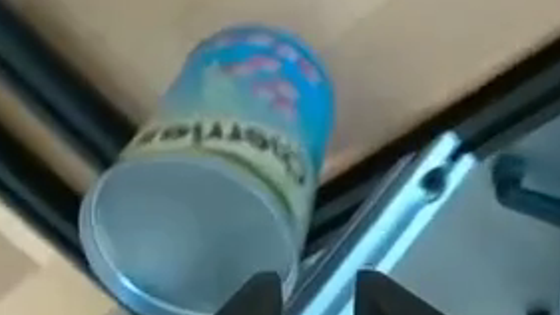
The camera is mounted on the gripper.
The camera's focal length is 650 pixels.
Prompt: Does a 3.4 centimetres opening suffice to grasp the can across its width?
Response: No.

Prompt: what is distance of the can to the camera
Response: ~19.0 centimetres.

